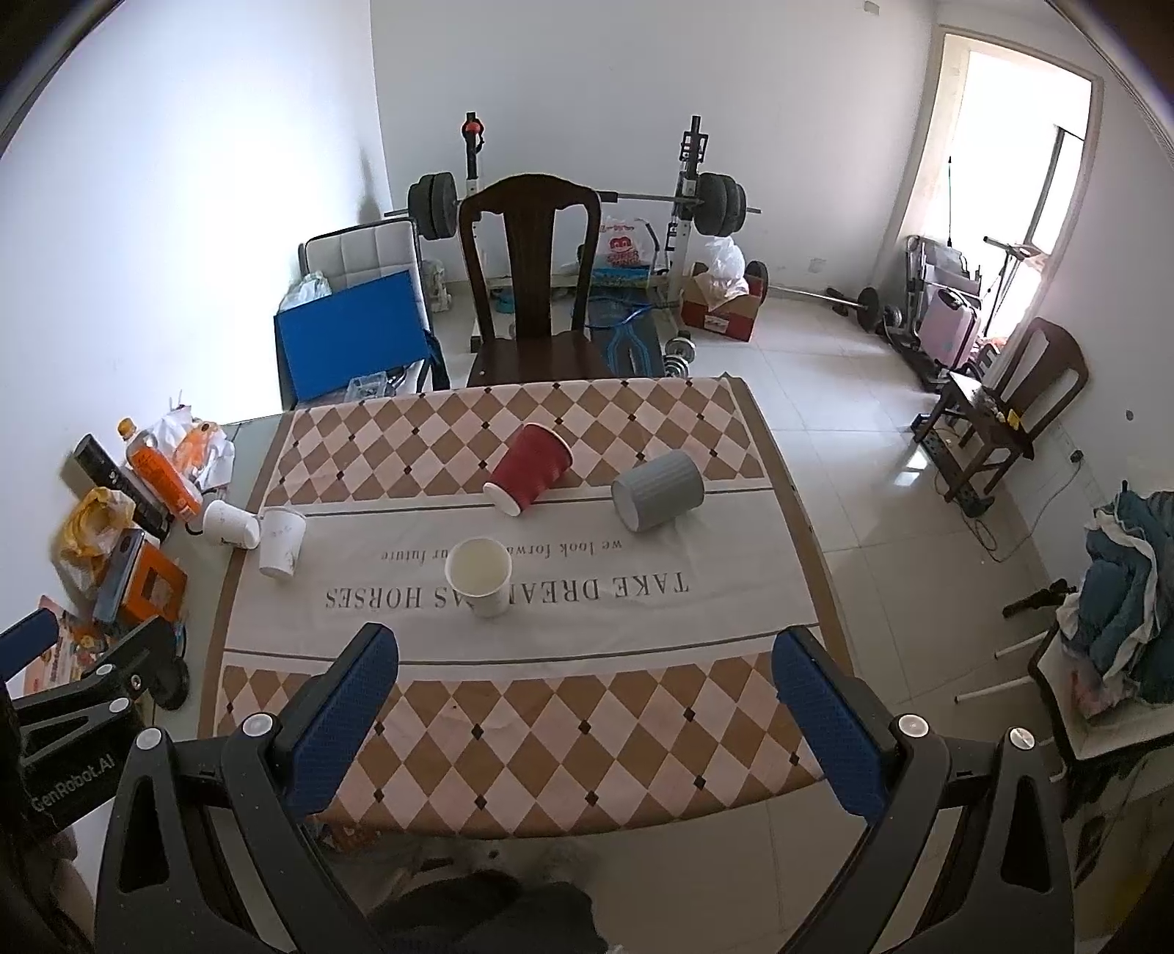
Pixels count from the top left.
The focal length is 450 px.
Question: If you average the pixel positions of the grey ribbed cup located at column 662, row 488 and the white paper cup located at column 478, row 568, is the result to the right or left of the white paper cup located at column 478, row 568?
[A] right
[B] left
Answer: A

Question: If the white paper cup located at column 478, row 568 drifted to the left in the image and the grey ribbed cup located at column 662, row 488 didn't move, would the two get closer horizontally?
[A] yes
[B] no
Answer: B

